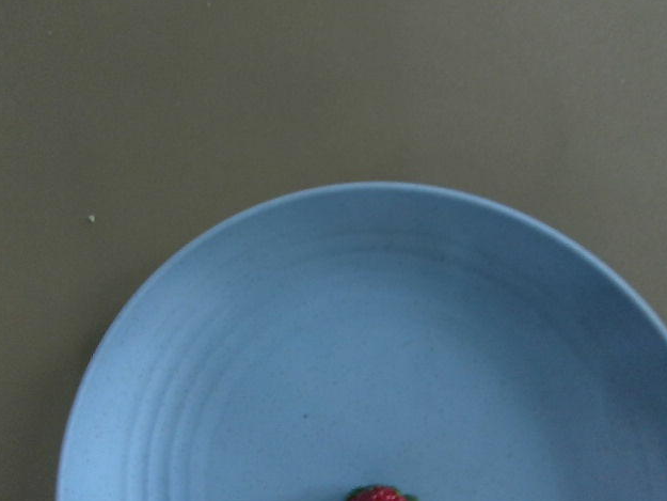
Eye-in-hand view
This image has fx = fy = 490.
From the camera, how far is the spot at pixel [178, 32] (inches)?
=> 8.5 inches
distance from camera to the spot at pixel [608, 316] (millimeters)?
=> 160 millimeters
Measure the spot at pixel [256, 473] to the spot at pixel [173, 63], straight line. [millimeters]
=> 175 millimeters
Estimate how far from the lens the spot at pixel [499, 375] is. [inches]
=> 7.2 inches
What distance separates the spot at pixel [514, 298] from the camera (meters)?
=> 0.177 meters
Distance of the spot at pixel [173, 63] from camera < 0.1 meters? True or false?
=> false
